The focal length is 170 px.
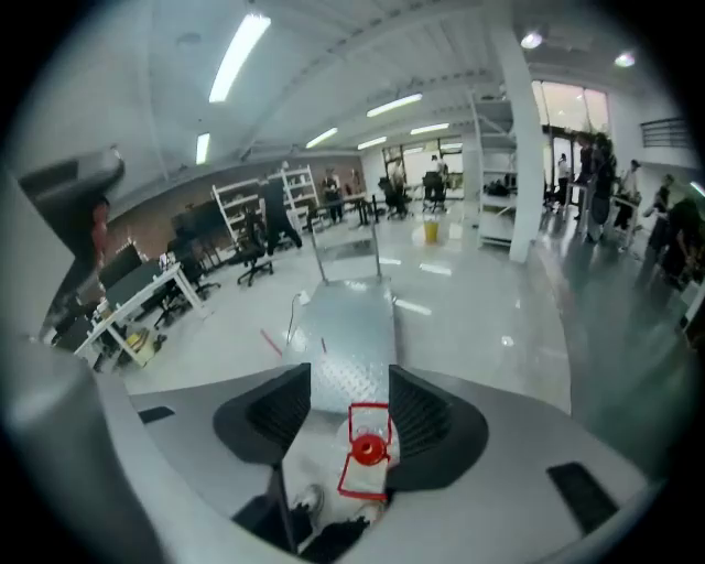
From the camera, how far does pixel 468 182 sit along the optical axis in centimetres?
412.3

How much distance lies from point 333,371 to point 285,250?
3.122 m

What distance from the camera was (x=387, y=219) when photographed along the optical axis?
3.920m

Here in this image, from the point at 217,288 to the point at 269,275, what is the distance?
1149 millimetres

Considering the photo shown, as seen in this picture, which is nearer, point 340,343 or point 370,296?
point 340,343

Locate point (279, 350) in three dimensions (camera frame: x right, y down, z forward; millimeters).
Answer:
(-538, 480, 1135)

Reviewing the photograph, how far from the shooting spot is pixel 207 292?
2.457m

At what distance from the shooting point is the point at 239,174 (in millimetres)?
3268

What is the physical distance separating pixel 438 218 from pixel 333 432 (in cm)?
399.4

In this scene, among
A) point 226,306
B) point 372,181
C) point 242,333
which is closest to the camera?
point 242,333

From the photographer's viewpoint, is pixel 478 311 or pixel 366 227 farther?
pixel 366 227

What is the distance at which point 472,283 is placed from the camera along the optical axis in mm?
1316

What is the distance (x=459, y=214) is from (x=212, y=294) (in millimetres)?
5373

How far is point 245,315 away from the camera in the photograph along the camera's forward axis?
160.5cm

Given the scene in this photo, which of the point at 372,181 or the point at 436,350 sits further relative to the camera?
the point at 372,181

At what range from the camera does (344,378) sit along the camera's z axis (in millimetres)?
689

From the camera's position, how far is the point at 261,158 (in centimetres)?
339.3

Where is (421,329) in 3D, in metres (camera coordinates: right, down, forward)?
(0.463, 0.292, 1.046)

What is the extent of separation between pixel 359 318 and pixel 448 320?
2.075 ft

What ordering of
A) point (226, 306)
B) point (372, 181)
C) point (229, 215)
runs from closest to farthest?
point (226, 306), point (229, 215), point (372, 181)

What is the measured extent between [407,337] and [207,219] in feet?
15.219

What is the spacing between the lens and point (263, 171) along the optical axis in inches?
142.14

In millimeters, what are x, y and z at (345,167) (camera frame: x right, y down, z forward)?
(-217, -3931, 4869)
